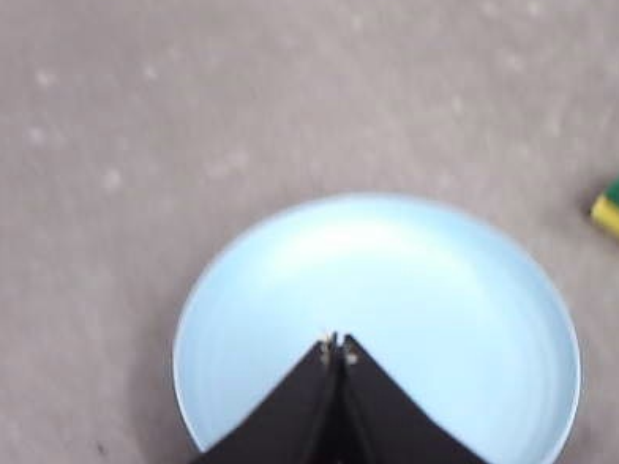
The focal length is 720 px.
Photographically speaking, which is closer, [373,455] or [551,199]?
[373,455]

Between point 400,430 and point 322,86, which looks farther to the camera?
point 322,86

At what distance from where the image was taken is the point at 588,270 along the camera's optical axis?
415 millimetres

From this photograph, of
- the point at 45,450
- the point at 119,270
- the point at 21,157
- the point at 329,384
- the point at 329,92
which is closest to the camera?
the point at 329,384

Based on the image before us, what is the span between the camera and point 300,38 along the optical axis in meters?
0.599

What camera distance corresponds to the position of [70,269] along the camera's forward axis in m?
0.433

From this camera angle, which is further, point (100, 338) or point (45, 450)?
point (100, 338)

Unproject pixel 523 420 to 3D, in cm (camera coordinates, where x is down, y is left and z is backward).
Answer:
(9.0, -10.2, -34.2)

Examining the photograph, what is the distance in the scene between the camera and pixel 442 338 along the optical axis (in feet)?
1.249

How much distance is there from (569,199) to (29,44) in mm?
448

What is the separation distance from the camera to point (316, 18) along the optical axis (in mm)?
620

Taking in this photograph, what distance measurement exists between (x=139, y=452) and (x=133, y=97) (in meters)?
0.294

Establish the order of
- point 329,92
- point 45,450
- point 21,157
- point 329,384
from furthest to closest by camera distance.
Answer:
point 329,92, point 21,157, point 45,450, point 329,384

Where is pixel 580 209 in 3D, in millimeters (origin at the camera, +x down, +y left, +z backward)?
(-15, -172, -449)

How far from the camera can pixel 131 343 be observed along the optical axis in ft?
1.289

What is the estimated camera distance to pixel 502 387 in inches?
14.08

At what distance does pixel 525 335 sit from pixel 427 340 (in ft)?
0.168

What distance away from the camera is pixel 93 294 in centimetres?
41.8

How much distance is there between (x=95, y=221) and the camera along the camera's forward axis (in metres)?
0.459

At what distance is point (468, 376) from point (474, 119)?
222 mm

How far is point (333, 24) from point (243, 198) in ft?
0.730

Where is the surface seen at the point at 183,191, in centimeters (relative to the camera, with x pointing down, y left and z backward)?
(-2.7, 8.3, -47.6)

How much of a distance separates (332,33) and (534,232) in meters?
0.265
